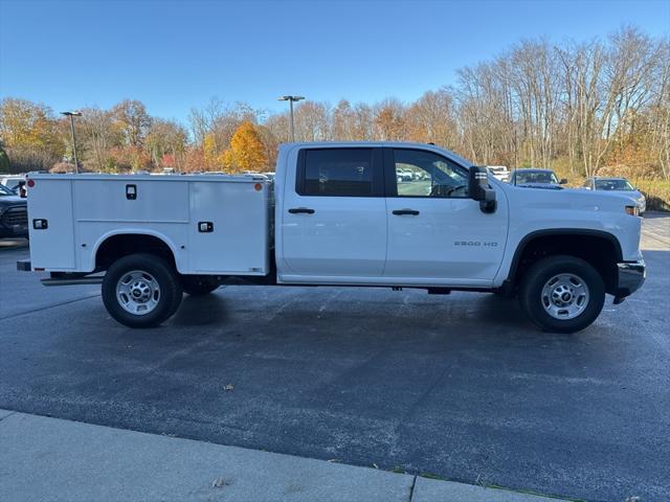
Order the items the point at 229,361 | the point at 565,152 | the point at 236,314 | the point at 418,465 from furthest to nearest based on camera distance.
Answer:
1. the point at 565,152
2. the point at 236,314
3. the point at 229,361
4. the point at 418,465

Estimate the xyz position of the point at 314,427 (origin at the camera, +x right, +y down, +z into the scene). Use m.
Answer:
(-0.14, 1.25, 3.65)

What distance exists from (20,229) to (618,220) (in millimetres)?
14021

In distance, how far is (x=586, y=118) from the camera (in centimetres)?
3719

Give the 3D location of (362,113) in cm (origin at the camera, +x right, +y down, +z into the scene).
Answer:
(315, -1564, 5859)

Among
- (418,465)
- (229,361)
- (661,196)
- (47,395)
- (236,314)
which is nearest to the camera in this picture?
(418,465)

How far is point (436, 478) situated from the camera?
2990 millimetres

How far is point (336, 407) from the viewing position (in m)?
3.99

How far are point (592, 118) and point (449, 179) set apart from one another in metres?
36.8

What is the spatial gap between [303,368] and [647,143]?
3435 cm

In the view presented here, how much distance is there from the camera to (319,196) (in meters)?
5.71

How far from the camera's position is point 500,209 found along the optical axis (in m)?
5.53

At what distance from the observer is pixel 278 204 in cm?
574

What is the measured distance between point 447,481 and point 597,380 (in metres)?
2.27

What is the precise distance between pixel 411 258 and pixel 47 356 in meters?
3.92

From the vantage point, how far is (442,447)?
11.1 feet

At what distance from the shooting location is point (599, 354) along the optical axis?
5.19 meters

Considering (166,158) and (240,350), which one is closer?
(240,350)

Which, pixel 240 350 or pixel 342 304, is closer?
pixel 240 350

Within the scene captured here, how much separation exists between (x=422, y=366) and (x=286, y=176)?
2.55m

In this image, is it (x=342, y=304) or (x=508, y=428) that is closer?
(x=508, y=428)

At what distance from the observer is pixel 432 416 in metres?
3.81

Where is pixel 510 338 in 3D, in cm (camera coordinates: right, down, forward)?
(194, 97, 570)
